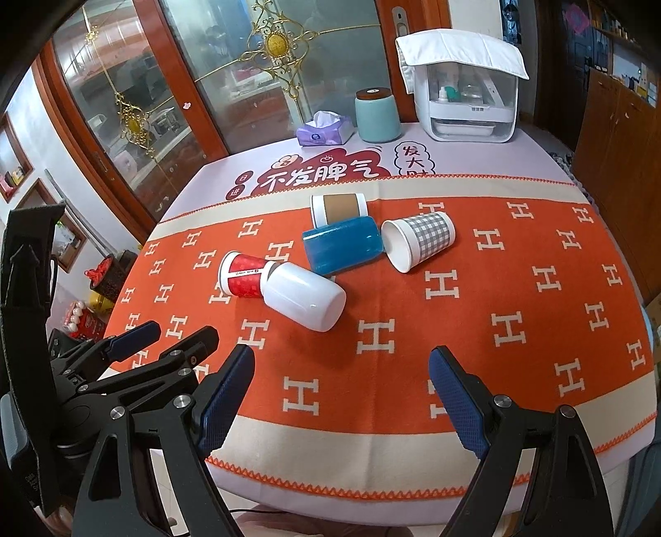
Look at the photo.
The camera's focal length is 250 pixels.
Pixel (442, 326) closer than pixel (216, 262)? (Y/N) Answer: Y.
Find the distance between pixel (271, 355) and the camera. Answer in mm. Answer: 324 mm.
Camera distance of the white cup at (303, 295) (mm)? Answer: 300 mm.
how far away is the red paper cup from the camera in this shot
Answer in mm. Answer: 337 mm.
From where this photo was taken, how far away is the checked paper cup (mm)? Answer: 304 mm.
